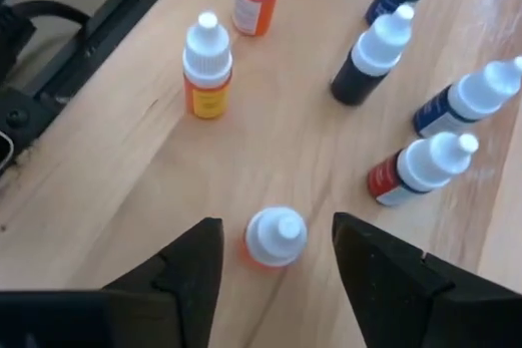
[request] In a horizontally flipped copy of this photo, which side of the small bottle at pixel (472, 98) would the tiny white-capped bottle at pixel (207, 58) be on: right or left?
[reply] Right
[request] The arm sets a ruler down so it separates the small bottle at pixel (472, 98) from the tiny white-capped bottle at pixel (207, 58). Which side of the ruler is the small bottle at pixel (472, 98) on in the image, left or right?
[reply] Right
